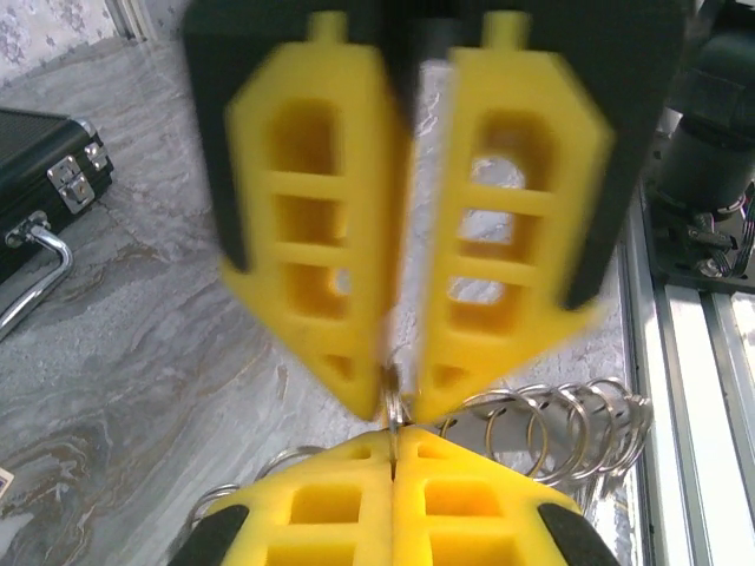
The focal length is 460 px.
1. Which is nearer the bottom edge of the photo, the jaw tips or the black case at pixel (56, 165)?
The jaw tips
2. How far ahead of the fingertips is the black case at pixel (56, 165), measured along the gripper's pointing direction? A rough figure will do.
28 cm
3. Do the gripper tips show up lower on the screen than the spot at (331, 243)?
Yes
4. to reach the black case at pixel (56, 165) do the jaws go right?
No
